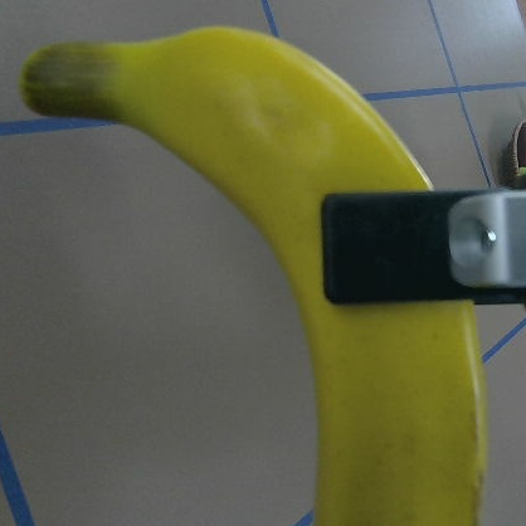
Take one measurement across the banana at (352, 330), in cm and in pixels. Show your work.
True span ≈ 12.4 cm
Endpoints: (159, 39), (477, 517)
Span in pixels = √((477 - 159)² + (517 - 39)²) = 574 px
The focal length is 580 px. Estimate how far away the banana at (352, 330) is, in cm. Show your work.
Depth = focal length × true span / span in pixels = 580 × 12.4 / 574 = 12.5 cm
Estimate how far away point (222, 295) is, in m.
0.53
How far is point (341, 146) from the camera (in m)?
0.12
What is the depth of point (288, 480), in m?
0.54
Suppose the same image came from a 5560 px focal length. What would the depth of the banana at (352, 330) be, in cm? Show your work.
Depth = focal length × true span / span in pixels = 5560 × 12.4 / 574 = 120.1 cm
